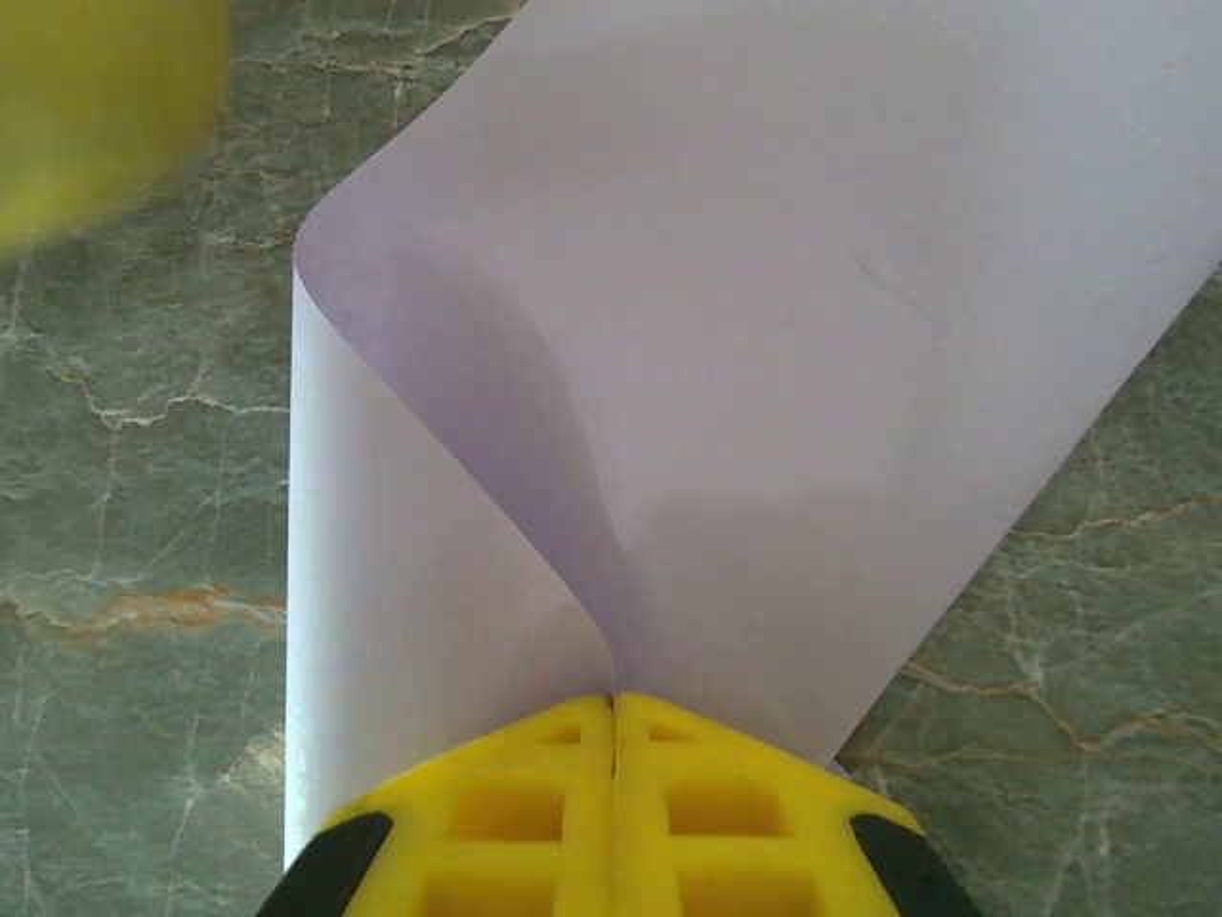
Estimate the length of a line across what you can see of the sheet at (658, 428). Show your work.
Real span ≈ 10.7 cm
Edge pixels: (291, 428), (1087, 428)
Span in the image = 1087 − 291 = 796 px
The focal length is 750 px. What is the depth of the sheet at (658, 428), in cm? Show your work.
Depth = focal length × real span / span in the image = 750 × 10.7 / 796 = 10.1 cm
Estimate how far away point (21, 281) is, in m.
0.12
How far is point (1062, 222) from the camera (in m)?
0.09
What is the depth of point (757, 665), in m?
0.09
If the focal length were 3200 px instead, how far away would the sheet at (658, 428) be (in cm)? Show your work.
Depth = focal length × real span / span in the image = 3200 × 10.7 / 796 = 43.0 cm
